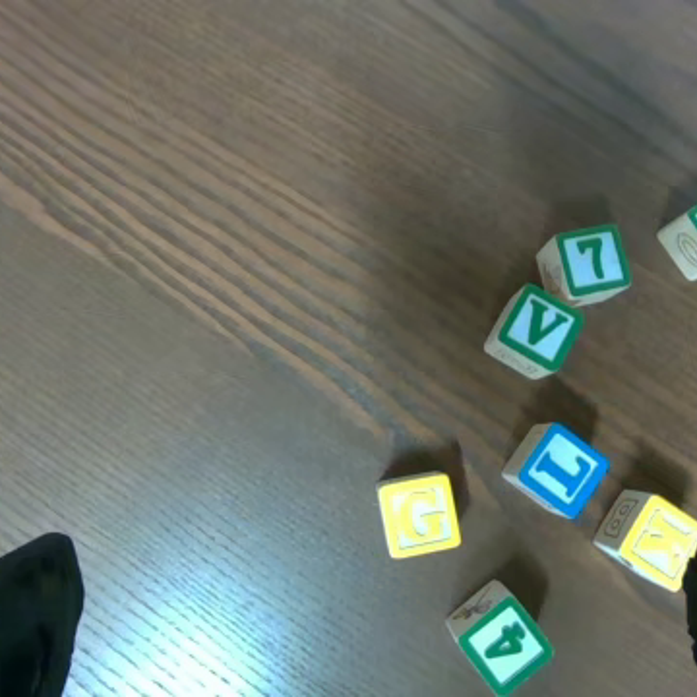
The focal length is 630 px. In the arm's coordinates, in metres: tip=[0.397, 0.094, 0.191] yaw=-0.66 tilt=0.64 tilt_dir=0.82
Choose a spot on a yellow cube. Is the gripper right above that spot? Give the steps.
Yellow cube: pixel (415, 496)
Where the gripper would land: (349, 497)
Error right in the picture ≈ 0.027 m
Error up in the picture ≈ 0.002 m
Picture right, in the arm's axes = (cos(yaw), sin(yaw)) = (cos(-0.66), sin(-0.66)) = (0.790, -0.613)
Picture up, in the arm's axes = (-sin(yaw), cos(yaw)) = (0.613, 0.790)
Move = error right × picture right + error up × picture up = 0.027 × (0.790, -0.613) + 0.002 × (0.613, 0.790) = (0.023, -0.015) m
New position = tip + move = (0.397, 0.094) + (0.023, -0.015) = (0.420, 0.079) m
Length of the move = √(0.023² + (-0.015)²) = 0.027 m
Lined up (within 0.02 m)? 0.027 ≥ 0.02, so no
